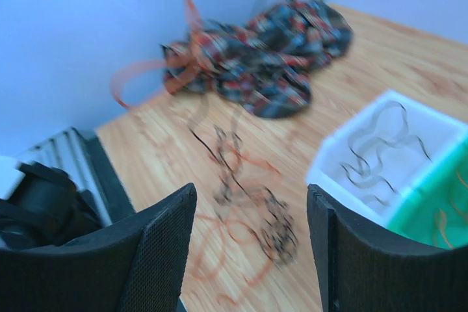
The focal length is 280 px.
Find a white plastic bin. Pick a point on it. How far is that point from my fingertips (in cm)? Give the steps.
Where the fingertips would meet: at (252, 191), depth ≈ 14.9 cm
White plastic bin: at (396, 125), depth ≈ 39.6 cm
Forward = object depth - fingertip depth = 39.6 - 14.9 = 24.7 cm
Right of the fingertips ≈ 19.6 cm
Down from the fingertips ≈ -6.1 cm
Distance = √(forward² + right² + down²) = √(24.7² + 19.6² + (-6.1)²) = 32.1 cm
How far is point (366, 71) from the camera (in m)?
0.570
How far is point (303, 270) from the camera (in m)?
0.343
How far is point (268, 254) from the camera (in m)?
0.362
